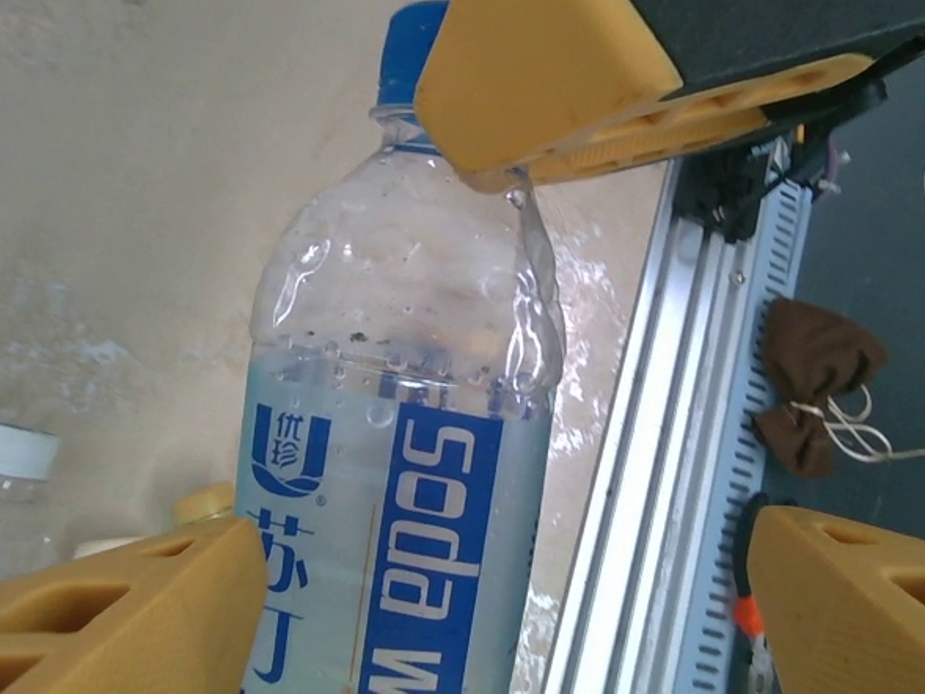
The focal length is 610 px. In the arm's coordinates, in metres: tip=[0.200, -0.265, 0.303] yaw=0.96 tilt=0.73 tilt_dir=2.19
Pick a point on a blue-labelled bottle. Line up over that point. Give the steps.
Blue-labelled bottle: at (405, 368)
Spot straight below the gripper: (501, 536)
Gap right in the picture: about -0.016 m
Gap up in the picture: about 0.025 m
Picture right, in the arm's axes = (cos(yaw), sin(yaw)) = (cos(0.96), sin(0.96)) = (0.574, 0.819)
Picture up, in the arm's axes = (-sin(yaw), cos(yaw)) = (-0.819, 0.574)
Move = gap right * picture right + gap up * picture up = -0.016 * (0.574, 0.819) + 0.025 * (-0.819, 0.574) = (-0.030, 0.001) m
Target = tip + move = (0.200, -0.265) + (-0.030, 0.001) = (0.170, -0.264) m
Distance to move = sqrt((-0.030)^2 + 0.001^2) = 0.030 m
Already lined up (within 0.02 m)? 0.030 >= 0.02, so no
